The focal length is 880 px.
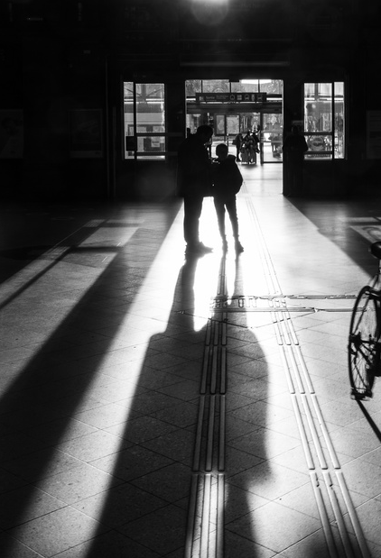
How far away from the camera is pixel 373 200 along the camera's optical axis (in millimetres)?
20641

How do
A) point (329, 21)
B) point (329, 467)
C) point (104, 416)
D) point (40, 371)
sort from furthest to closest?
point (329, 21) → point (40, 371) → point (104, 416) → point (329, 467)

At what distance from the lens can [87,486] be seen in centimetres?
451

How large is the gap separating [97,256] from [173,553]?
8633 millimetres

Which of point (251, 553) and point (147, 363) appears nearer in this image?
point (251, 553)

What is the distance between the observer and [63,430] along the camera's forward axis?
5324mm

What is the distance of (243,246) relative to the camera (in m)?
12.8

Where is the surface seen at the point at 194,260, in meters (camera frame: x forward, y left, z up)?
(11.59, -0.05, 0.24)

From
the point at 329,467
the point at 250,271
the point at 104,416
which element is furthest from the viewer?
the point at 250,271

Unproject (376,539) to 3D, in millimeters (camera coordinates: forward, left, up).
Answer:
(3854, -803, -1116)

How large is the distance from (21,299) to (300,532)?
228 inches

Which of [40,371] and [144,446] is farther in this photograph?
[40,371]

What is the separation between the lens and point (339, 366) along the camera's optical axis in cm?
645

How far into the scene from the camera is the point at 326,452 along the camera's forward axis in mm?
4828

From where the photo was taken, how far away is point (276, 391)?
5896 millimetres

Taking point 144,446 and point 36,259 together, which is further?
point 36,259

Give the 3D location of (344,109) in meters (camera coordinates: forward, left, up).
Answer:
(21.46, -3.83, 4.21)

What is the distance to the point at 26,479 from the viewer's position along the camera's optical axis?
15.1 feet

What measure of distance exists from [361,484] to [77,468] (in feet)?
4.83

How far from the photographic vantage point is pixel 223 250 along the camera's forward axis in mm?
12517

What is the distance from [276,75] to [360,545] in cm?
1864

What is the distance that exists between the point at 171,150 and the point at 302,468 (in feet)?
57.1

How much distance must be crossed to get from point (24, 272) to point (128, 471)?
651cm
